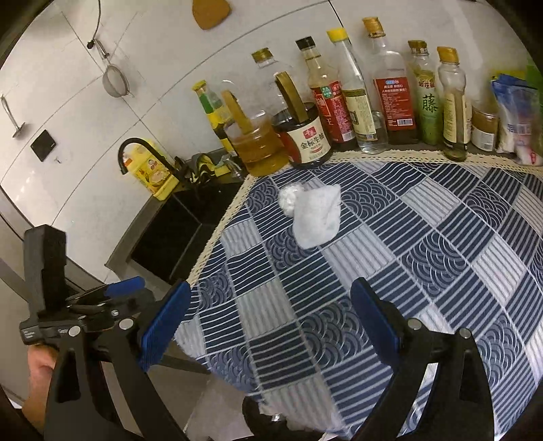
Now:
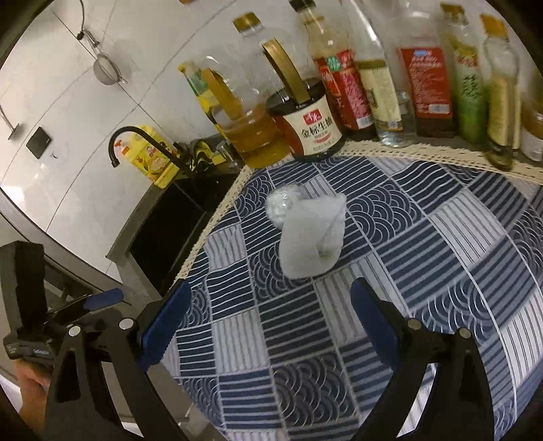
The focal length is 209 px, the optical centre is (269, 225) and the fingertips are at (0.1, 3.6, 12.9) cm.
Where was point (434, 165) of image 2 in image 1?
[402, 164]
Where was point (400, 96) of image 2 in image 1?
[375, 115]
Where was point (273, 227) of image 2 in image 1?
[283, 217]
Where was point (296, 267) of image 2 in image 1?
[307, 240]
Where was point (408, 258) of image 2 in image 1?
[389, 225]
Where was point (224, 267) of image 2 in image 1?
[242, 252]
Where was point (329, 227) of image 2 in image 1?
[330, 208]
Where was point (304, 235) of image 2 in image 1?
[312, 215]
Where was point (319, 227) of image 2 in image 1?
[323, 208]
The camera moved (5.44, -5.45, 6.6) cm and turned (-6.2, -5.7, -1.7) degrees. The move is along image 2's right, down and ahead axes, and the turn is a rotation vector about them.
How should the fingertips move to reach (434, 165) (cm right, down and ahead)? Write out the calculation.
Same point in image 1: (402, 164)
Lens distortion: significant, but it mostly cancels in the depth
Corrected for the turn = (402, 164) rotated by (6.2, 5.7, 1.7) degrees = (442, 138)
Parallax in y = 138 − 165 = -27 px
Pixels from centre = 138 − 225 = -87 px
Depth = (focal length × move down − pixels from centre × move ahead) / parallax = (209 × (-5.45) − (-87) × 6.6) / (-27) = (-1139.05 − (-574.2)) / (-27) = -564.85 / (-27) = 20.9 cm
Right of the camera ≈ 22.5 cm
Down from the camera ≈ -8.1 cm
Offset = (right, down, depth) − fingertips = (22.5, -8.1, 20.9) − (0.1, 3.6, 12.9) = (22.4, -11.7, 8.0) cm
Between the fingers? no
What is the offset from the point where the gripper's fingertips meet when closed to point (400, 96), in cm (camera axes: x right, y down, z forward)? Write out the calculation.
Same point in image 1: (375, 115)
Lens distortion: too large to triangulate
Depth by eye ≈ 18.8 cm
Right of the camera ≈ 16.8 cm
Down from the camera ≈ -16.4 cm
Offset = (right, down, depth) − fingertips = (16.8, -16.4, 18.8) − (0.1, 3.6, 12.9) = (16.7, -20.0, 5.9) cm
Between the fingers? no
